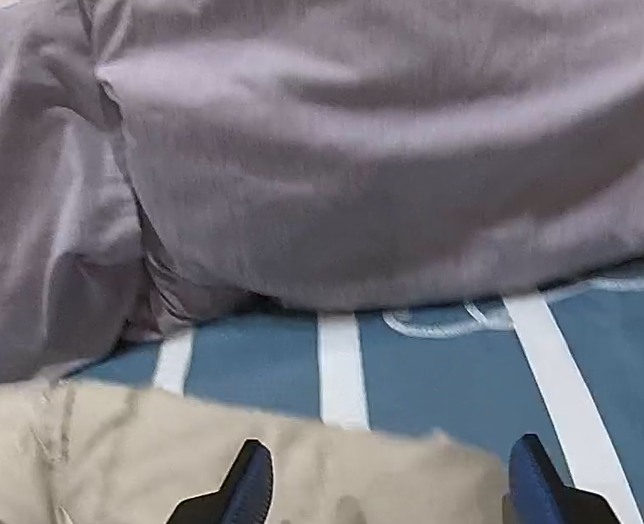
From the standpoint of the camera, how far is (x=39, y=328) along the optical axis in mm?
381

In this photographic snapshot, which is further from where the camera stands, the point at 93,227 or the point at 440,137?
the point at 93,227

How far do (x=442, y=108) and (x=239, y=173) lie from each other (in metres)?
0.124

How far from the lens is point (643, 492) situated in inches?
8.00

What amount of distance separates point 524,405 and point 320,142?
187mm

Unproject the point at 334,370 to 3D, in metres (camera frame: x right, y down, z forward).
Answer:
(0.007, 0.069, 0.330)

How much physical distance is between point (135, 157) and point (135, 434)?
0.204 m

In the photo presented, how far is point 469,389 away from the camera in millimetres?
289

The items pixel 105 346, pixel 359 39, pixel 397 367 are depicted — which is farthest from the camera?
pixel 105 346

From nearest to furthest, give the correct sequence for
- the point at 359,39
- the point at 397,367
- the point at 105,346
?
the point at 359,39 < the point at 397,367 < the point at 105,346

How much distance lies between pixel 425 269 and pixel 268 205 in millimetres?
109

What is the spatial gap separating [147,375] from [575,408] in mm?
300

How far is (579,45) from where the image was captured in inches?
11.00

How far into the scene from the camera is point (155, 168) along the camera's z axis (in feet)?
1.072

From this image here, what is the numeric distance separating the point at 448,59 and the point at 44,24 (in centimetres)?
29.5

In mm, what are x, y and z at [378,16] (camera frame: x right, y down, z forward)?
(28, -139, 270)

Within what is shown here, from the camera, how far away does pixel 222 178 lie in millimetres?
314

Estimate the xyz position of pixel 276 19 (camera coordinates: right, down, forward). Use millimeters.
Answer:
(-30, -143, 286)

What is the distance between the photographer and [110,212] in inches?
13.99

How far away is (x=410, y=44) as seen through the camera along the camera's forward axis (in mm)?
273

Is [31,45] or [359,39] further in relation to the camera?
[31,45]

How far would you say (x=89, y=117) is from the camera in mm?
362
